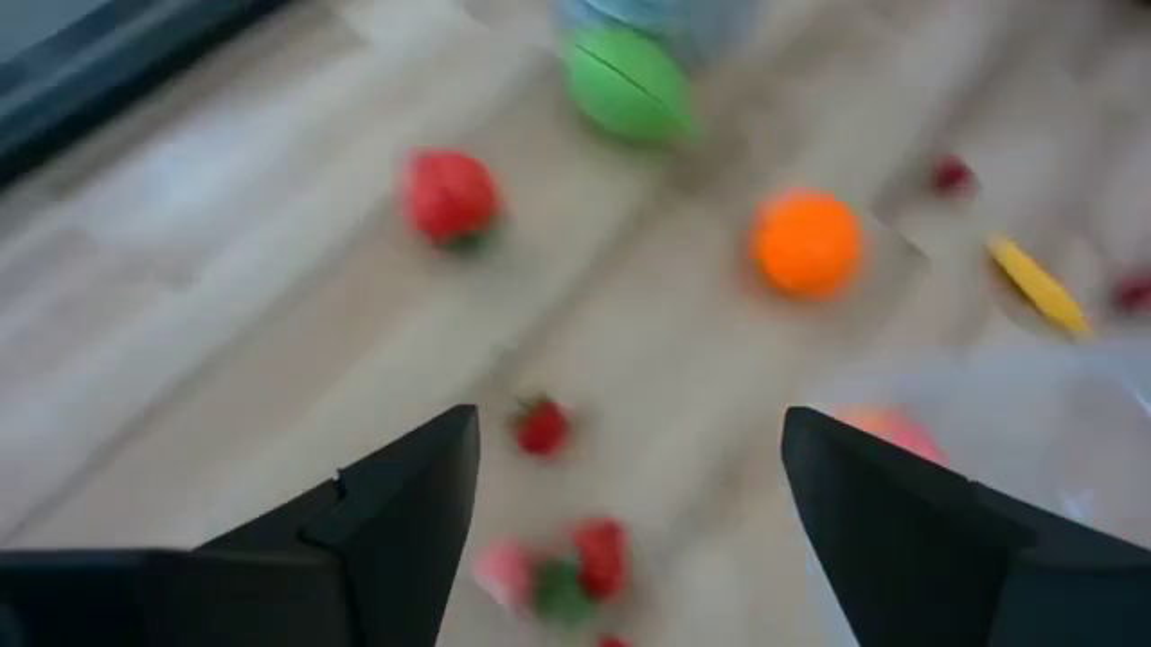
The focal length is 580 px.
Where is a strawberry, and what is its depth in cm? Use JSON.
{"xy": [542, 428], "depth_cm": 25.3}
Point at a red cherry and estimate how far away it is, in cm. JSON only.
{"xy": [597, 536], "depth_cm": 23.4}
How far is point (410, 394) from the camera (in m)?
0.271
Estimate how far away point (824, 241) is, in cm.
27.6
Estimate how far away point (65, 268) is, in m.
0.275
